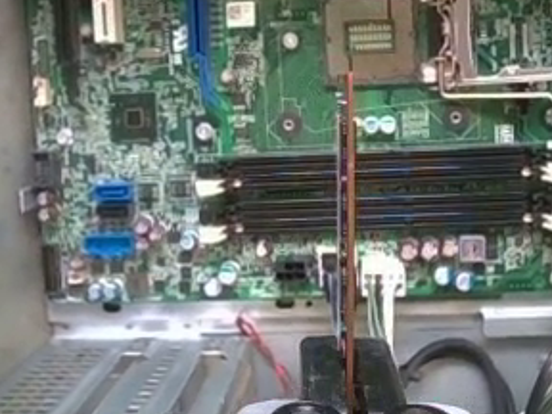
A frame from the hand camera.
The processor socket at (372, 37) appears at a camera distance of 0.33 meters.
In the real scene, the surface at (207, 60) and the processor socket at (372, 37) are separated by 0.08 meters, point to point.
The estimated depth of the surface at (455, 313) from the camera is 0.36 meters.
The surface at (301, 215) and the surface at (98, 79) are 0.11 meters apart.
